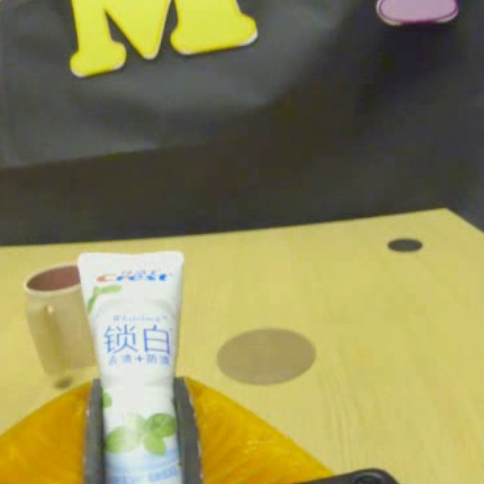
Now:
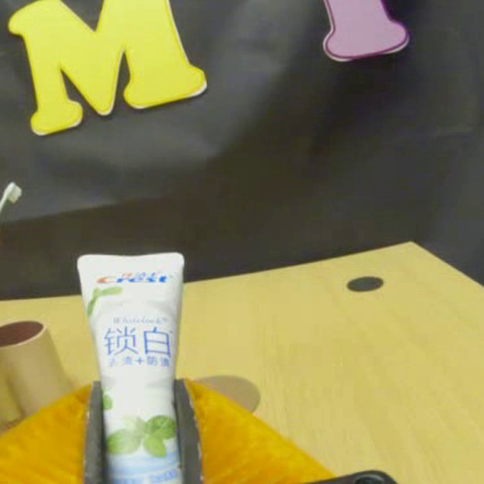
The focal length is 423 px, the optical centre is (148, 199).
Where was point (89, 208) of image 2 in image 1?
[129, 152]
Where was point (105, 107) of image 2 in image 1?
[150, 51]
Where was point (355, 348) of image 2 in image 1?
[401, 305]
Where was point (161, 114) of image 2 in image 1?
[208, 61]
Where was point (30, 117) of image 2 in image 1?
[70, 57]
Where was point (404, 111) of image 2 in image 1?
[449, 80]
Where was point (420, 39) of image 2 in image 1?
[467, 13]
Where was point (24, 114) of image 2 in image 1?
[63, 54]
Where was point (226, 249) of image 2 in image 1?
[269, 200]
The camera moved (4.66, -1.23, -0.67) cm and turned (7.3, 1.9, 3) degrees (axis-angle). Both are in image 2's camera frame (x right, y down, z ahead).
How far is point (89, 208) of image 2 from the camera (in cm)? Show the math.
Same point in image 1: (129, 152)
Lens distortion: too large to triangulate
Estimated depth ≈ 80.5 cm
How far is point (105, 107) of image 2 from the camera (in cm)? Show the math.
Same point in image 1: (150, 51)
Lens distortion: too large to triangulate
Estimated depth ≈ 77.5 cm
